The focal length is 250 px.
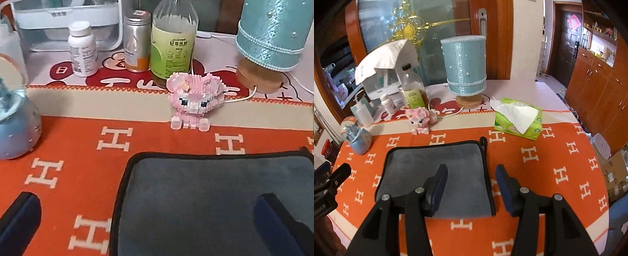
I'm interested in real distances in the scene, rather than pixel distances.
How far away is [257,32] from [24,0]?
1.509ft

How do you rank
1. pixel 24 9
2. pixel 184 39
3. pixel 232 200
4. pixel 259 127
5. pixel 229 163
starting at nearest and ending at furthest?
1. pixel 232 200
2. pixel 229 163
3. pixel 184 39
4. pixel 259 127
5. pixel 24 9

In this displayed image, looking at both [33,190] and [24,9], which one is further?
[24,9]

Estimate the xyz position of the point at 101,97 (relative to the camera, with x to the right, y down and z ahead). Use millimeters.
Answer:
(-96, -54, 434)

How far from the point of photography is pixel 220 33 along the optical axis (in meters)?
0.676

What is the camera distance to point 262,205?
0.107 metres

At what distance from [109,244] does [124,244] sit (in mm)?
18

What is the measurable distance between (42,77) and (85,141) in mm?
204

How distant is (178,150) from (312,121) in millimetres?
273

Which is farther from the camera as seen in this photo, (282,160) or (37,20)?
(37,20)

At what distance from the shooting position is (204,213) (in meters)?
0.290

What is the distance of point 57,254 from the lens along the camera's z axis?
0.254 meters

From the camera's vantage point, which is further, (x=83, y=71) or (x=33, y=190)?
(x=83, y=71)

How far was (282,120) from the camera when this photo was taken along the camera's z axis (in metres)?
0.416

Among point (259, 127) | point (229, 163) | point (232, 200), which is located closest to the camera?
point (232, 200)

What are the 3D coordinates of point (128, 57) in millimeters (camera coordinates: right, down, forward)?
(-53, -134, 466)

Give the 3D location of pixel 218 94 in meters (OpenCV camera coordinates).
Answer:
(0.092, -0.049, 0.372)

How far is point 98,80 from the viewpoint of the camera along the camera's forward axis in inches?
18.33

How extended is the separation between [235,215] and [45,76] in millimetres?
424

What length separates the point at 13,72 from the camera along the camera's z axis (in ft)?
0.919

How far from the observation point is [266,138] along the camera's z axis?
387 mm

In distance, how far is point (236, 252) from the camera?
0.257 m

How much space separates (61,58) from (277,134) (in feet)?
1.497
